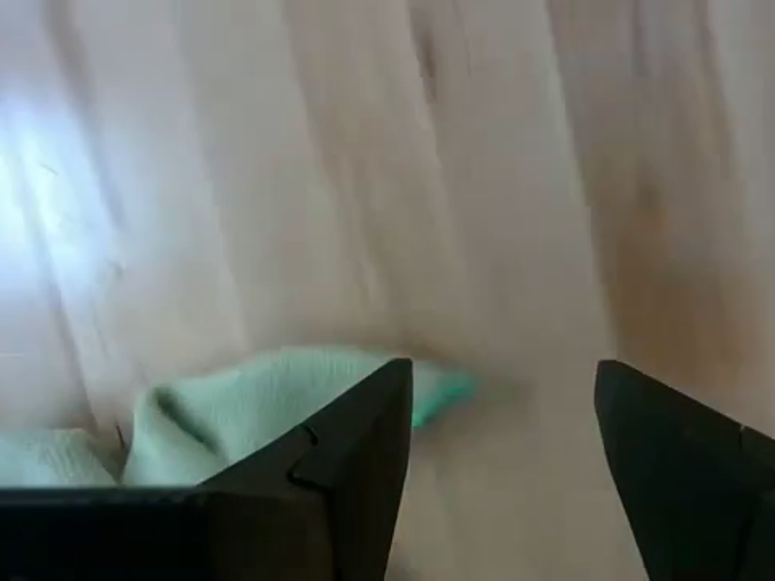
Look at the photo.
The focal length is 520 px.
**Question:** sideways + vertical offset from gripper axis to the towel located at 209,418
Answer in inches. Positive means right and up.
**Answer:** [-4.1, -2.0]

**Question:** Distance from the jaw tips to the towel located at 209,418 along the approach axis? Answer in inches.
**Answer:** 2.5

